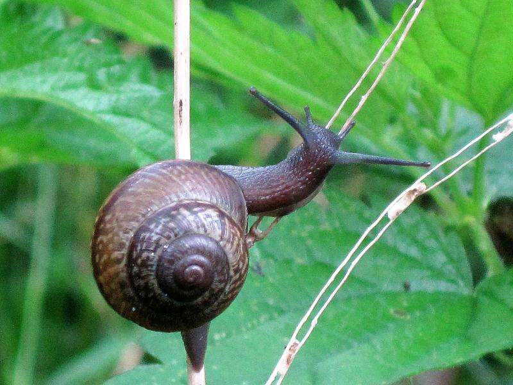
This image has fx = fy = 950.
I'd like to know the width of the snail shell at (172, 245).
0.019m
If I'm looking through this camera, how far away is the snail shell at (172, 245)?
0.116m
